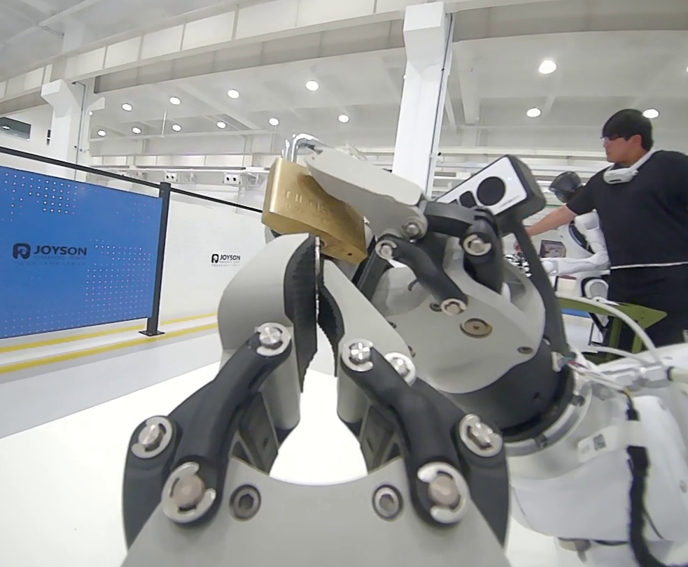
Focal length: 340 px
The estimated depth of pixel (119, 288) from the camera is 2216mm.
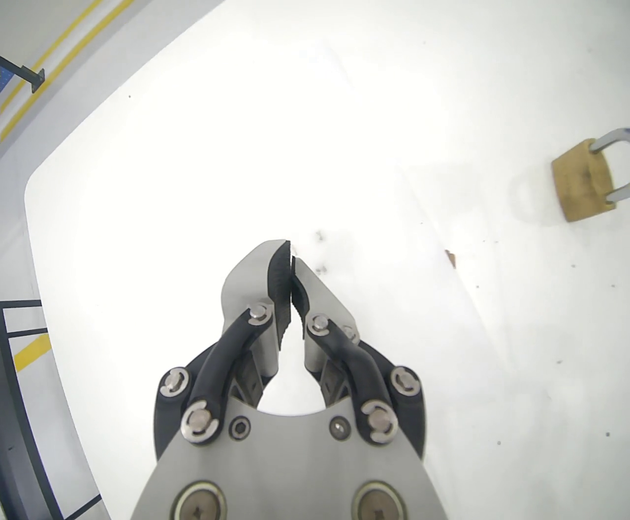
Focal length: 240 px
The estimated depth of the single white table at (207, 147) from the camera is 224mm.
